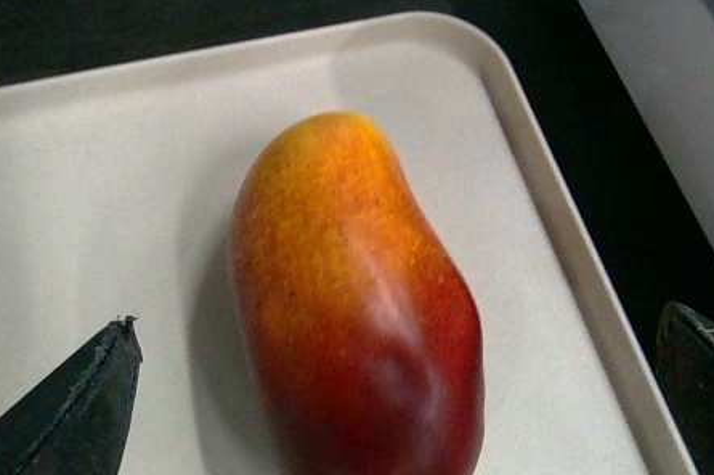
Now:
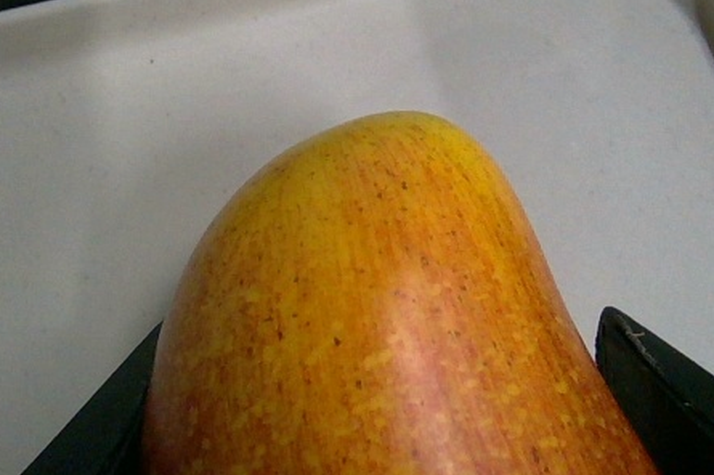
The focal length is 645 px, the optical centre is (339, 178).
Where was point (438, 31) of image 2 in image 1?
[344, 82]
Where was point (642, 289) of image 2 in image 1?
[441, 207]
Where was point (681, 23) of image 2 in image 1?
[471, 79]
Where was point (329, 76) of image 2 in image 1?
[284, 103]
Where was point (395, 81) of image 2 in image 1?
[319, 106]
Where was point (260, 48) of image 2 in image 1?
[249, 89]
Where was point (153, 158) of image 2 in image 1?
[189, 141]
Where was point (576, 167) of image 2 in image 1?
[412, 149]
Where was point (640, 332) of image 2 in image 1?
on the gripper
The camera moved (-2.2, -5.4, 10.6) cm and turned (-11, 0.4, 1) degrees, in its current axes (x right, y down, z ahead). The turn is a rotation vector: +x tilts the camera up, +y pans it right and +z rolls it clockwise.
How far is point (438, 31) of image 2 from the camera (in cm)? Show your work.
Match in image 1: (344, 82)
Lens distortion: small
Corrected for the turn = (344, 82) rotated by (11, -0.4, -1) degrees = (337, -50)
Disparity in x = 337 - 438 = -101 px
Pixels from centre = 337 - 339 = -2 px
Depth = (focal length * move right - pixels from centre * move ahead) / disparity = (645 * (-2.2) - (-2) * 10.6) / (-101) = (-1419 - (-21.2)) / (-101) = -1397.8 / (-101) = 13.8 cm
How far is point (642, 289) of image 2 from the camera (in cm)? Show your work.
Match in image 1: (441, 207)
Lens distortion: small
Corrected for the turn = (441, 207) rotated by (11, -0.4, -1) degrees = (437, 81)
Disparity in y = 81 - 289 = -208 px
Pixels from centre = 81 - 178 = -97 px
Depth = (focal length * move down - pixels from centre * move ahead) / disparity = (645 * (-5.4) - (-97) * 10.6) / (-208) = (-3483 - (-1028.2)) / (-208) = -2454.8 / (-208) = 11.8 cm
